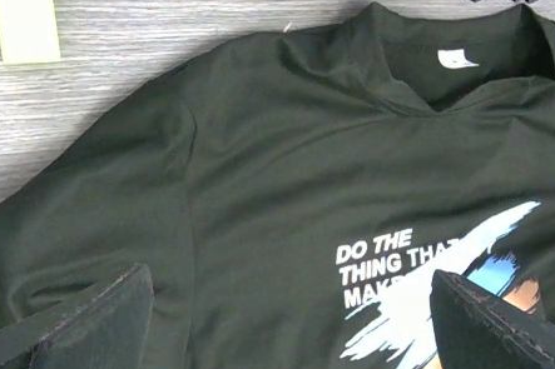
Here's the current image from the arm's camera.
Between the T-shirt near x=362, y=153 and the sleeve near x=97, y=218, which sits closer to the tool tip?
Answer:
sleeve
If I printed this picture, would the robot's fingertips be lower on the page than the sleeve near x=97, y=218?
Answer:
yes
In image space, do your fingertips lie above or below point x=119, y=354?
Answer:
above
